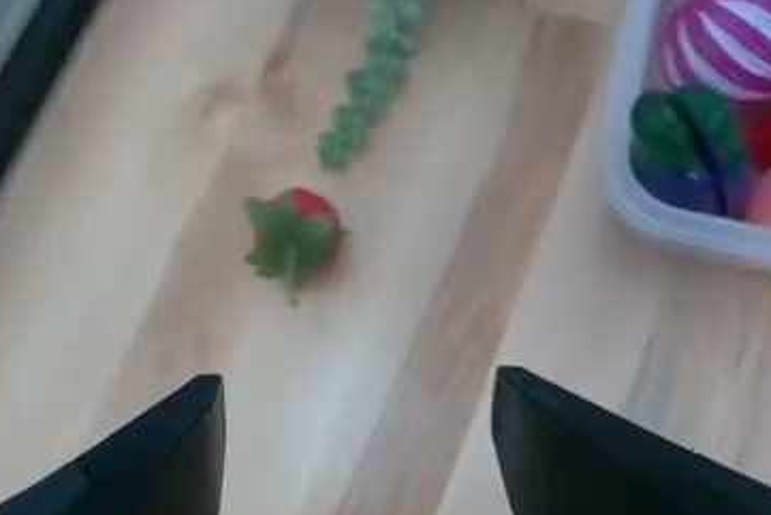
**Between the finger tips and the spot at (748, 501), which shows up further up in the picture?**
the finger tips

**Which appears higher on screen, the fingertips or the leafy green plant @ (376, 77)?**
the leafy green plant @ (376, 77)

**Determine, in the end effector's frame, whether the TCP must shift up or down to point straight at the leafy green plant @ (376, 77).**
up

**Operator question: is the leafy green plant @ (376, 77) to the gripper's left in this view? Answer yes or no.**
no

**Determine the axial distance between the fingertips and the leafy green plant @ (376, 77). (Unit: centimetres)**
19.0

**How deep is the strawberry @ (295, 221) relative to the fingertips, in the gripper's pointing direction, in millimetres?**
133

